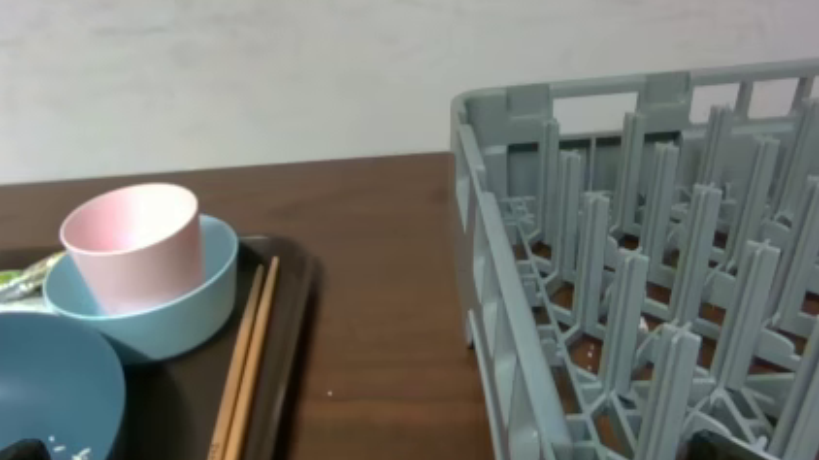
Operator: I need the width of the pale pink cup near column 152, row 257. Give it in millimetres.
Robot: Just about 66 millimetres.
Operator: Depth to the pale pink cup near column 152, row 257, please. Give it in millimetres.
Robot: Roughly 335 millimetres.
